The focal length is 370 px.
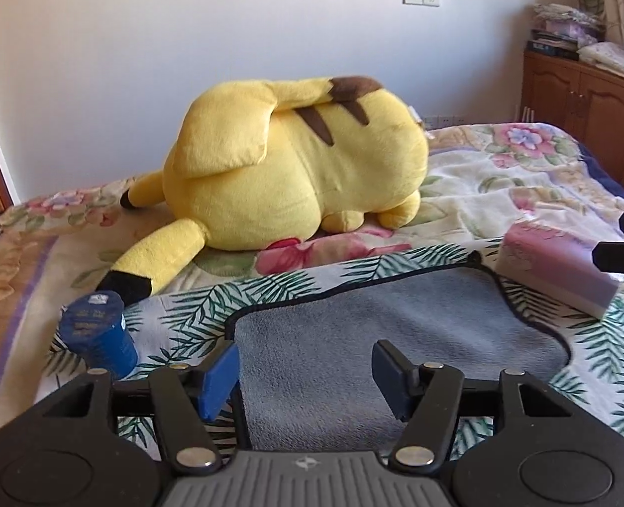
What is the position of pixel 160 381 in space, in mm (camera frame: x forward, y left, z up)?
(87, 39, -33)

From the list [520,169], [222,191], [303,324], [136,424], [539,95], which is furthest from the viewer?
[539,95]

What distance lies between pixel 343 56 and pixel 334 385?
139.2cm

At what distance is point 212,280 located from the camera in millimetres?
442

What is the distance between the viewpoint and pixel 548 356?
26.4cm

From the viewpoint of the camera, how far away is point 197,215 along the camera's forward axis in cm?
44.9

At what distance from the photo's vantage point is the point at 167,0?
1.07 metres

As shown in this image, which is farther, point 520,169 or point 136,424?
point 520,169

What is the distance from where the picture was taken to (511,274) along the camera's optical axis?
39.1cm

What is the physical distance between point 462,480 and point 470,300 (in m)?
0.34

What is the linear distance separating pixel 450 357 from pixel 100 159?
1.55m

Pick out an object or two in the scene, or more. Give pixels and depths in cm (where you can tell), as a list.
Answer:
- large yellow plush (300,167): 47.8 cm
- floral bedspread (494,177): 67.1 cm
- pale purple box (559,264): 34.3 cm
- leaf-print cloth (185,311): 38.4 cm
- blue cylindrical container (98,334): 27.1 cm
- towel (384,331)

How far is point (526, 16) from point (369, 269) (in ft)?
5.74

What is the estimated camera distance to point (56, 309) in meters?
0.40

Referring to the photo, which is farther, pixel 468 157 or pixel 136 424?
pixel 468 157

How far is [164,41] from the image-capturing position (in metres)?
1.17

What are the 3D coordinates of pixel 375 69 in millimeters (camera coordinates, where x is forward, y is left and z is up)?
(1394, -264, 764)

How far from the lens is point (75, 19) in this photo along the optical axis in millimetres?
1002
